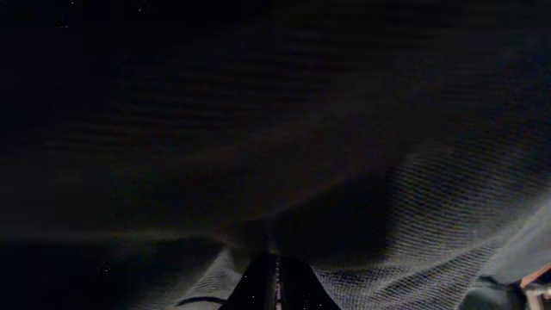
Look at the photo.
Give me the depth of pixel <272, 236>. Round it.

about 9 centimetres

